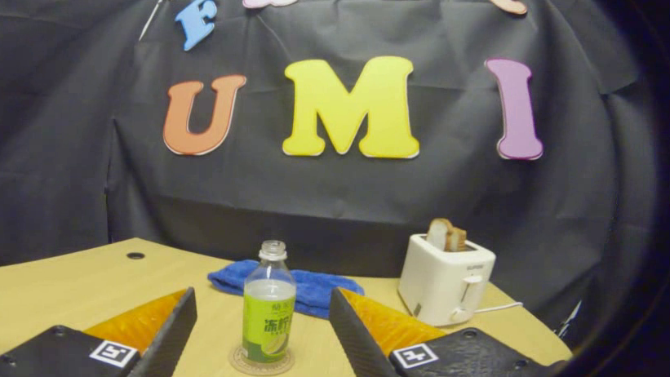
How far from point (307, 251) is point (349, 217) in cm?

Approximately 15.9cm.

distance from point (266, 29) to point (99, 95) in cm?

That's roughly 83.0cm.

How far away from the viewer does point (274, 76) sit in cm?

Looks like 72.5cm.

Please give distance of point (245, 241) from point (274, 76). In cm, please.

Somewhere around 58.1cm.

